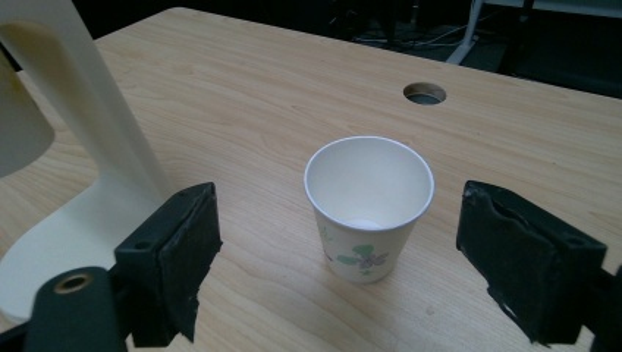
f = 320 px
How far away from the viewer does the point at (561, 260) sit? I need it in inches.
Depth: 2.4 inches.
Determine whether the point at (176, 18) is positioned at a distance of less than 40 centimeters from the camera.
No.
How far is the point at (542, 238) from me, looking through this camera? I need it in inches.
Maybe 2.6 inches.
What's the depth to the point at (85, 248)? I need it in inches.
It's roughly 9.4 inches from the lens.
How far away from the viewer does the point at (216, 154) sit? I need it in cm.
32.2 centimeters from the camera.
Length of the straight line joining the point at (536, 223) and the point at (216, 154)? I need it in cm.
Looks like 29.3 centimeters.
